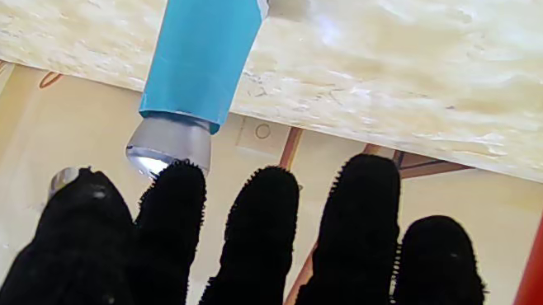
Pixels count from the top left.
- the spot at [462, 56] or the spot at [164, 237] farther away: the spot at [462, 56]
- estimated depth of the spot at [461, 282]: 0.113 meters
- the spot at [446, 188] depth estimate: 0.414 meters
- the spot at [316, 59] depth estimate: 0.269 meters
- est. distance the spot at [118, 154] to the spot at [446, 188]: 0.304 meters
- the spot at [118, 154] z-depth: 0.452 meters
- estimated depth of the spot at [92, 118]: 0.463 meters
